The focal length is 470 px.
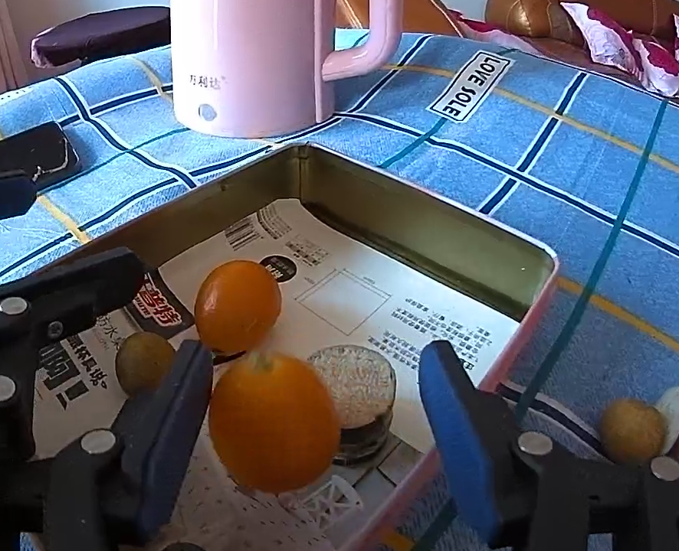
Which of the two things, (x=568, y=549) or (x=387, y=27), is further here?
(x=387, y=27)

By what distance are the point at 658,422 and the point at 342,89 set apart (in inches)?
14.50

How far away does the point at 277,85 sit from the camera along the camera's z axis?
32.9 centimetres

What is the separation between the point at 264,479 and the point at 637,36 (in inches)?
108.74

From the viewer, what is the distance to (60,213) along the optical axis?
0.842 ft

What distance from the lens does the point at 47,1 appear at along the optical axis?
1598mm

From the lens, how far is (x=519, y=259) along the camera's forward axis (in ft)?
0.628

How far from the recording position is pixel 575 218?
10.70 inches

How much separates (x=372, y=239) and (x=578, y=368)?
4.89 inches

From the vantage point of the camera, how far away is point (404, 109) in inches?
14.33

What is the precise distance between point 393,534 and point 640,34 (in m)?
2.957

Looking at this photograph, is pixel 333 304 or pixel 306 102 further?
pixel 306 102

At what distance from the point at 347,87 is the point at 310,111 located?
2.82 inches

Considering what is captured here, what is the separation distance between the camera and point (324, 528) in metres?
0.141

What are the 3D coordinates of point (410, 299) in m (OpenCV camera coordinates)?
(0.033, 0.012, 0.221)

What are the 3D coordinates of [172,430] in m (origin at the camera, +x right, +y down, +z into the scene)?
(-0.033, 0.032, 0.087)

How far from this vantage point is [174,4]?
1.008ft

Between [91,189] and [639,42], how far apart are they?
259.7 cm

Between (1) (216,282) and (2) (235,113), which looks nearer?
(1) (216,282)

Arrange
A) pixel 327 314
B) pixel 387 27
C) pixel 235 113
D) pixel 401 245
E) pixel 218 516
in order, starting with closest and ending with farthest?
pixel 218 516 → pixel 327 314 → pixel 401 245 → pixel 387 27 → pixel 235 113

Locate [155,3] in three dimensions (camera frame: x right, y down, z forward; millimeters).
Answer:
(-847, -1251, 1793)

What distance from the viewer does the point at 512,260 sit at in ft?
0.639

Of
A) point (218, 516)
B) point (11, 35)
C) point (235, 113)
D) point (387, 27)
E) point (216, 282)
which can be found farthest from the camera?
point (11, 35)
